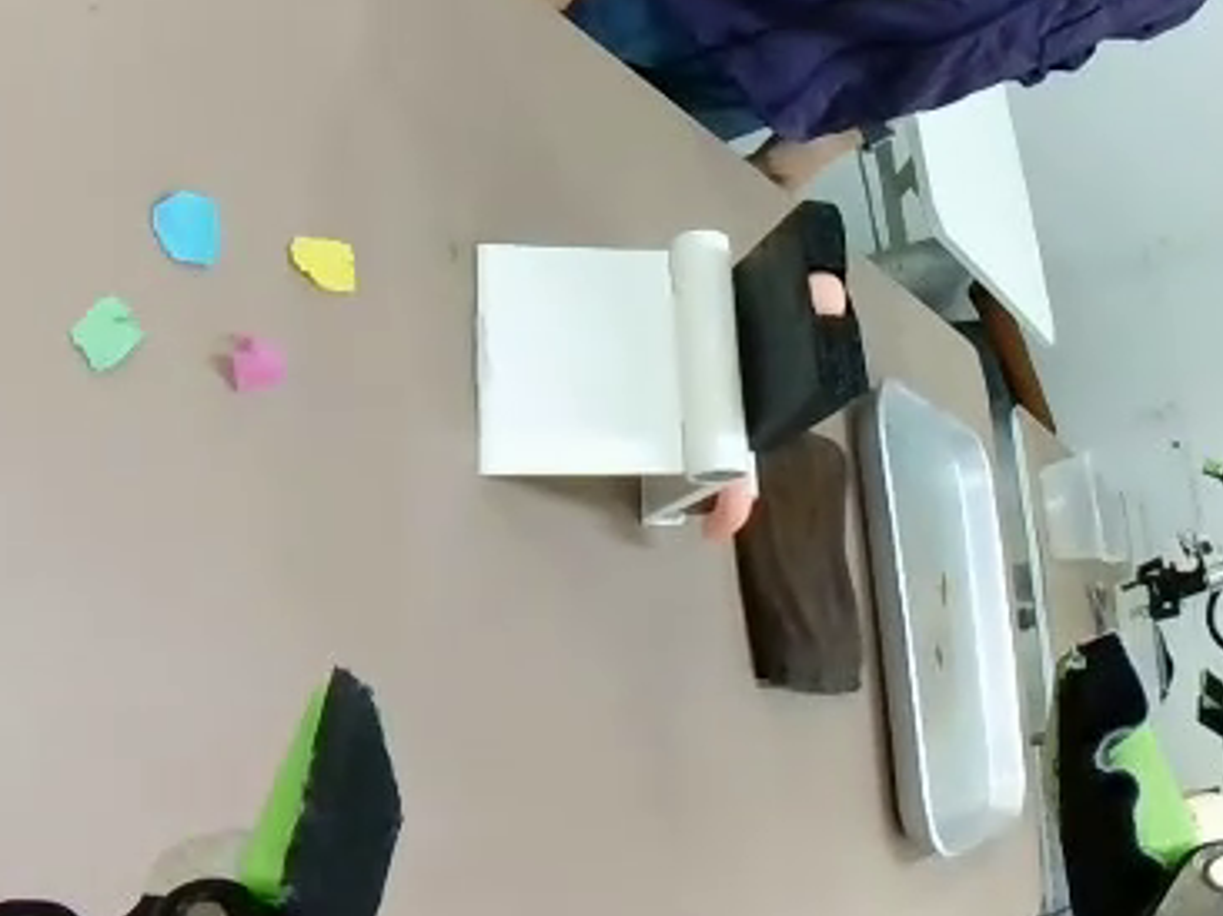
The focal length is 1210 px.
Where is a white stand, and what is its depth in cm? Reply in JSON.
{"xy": [609, 352], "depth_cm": 51.9}
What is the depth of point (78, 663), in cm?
31.4
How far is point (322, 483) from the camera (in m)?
0.415
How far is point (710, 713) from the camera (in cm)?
59.3
